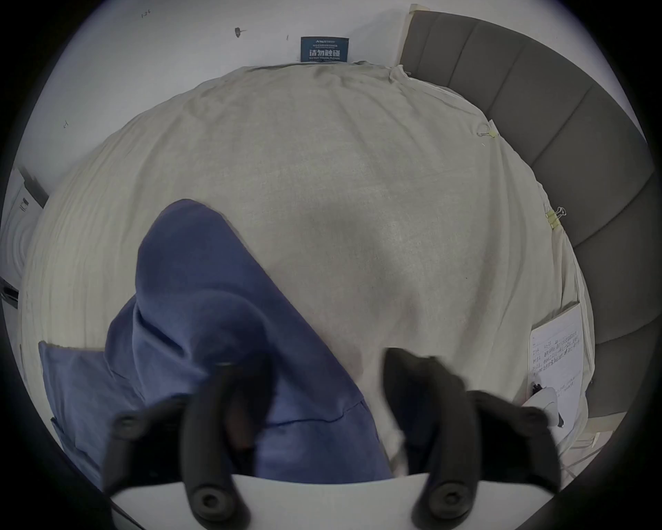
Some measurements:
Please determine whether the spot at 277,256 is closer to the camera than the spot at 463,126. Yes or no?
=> Yes
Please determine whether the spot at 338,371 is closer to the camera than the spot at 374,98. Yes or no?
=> Yes
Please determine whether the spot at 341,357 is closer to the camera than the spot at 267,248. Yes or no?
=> Yes
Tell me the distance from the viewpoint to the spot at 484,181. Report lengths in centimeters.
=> 18.1 cm
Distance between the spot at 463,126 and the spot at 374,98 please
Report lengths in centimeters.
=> 16.9 cm
